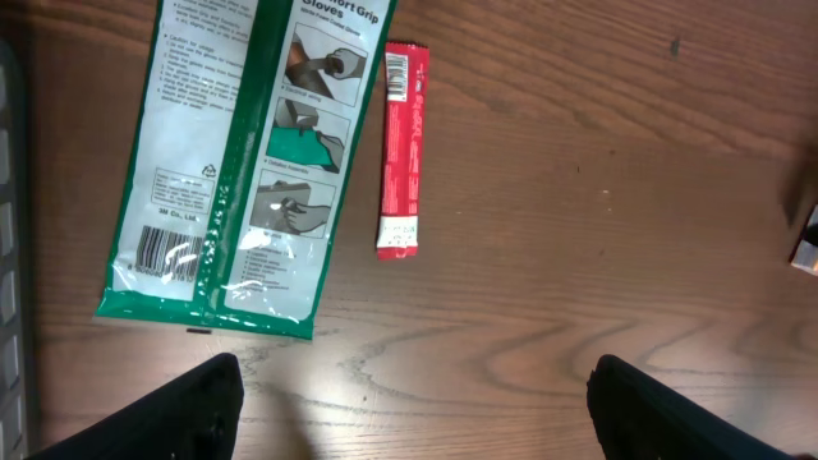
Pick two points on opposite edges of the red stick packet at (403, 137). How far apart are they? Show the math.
True size ≈ 15.5 cm
Edge pixels: (399, 256), (407, 43)
Size in pixels = sqrt((407 - 399)^2 + (256 - 43)^2) = 213 px
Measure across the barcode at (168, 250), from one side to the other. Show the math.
True size ≈ 3.0 cm
Edge pixels: (163, 277), (173, 233)
Size in pixels = sqrt((173 - 163)^2 + (277 - 233)^2) = 45 px
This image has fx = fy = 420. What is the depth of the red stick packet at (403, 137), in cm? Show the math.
Depth = focal length * true size / size in pixels = 420 * 15.5 / 213 = 30.6 cm
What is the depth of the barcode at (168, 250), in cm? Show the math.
Depth = focal length * true size / size in pixels = 420 * 3.0 / 45 = 28.0 cm
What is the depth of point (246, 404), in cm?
31.8
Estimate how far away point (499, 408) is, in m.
0.392
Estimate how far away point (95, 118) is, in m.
0.251
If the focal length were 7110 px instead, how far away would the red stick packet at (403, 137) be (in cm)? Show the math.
Depth = focal length * true size / size in pixels = 7110 * 15.5 / 213 = 517.4 cm
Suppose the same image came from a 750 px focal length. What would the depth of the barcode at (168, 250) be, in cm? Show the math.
Depth = focal length * true size / size in pixels = 750 * 3.0 / 45 = 50.0 cm
